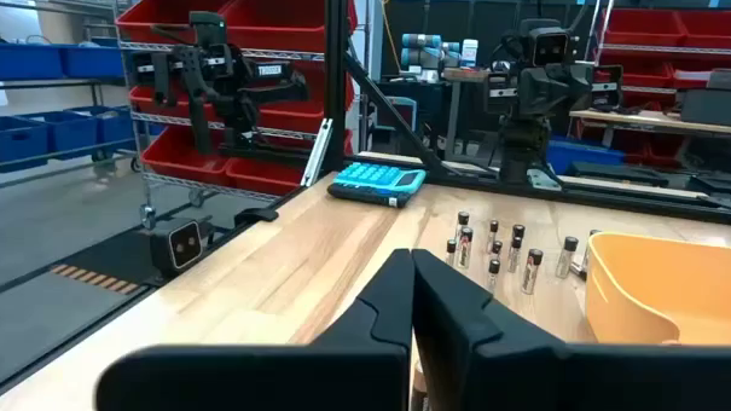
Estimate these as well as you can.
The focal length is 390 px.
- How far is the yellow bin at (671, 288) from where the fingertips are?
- Close to 40.2 cm.
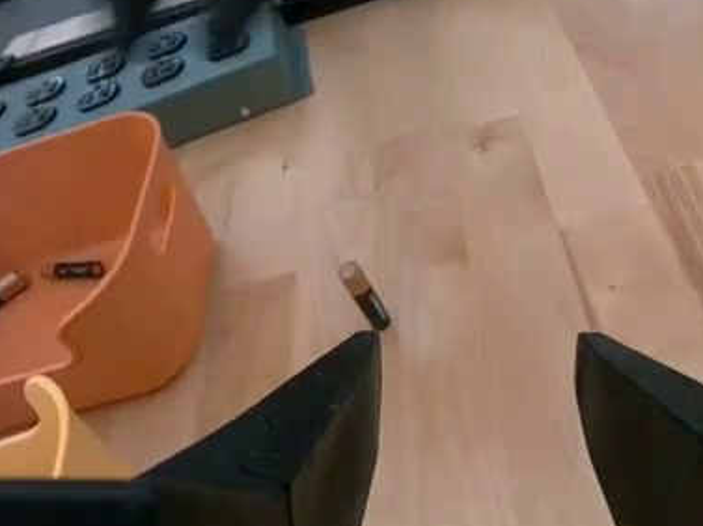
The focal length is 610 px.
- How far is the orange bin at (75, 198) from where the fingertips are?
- Close to 33.5 cm.
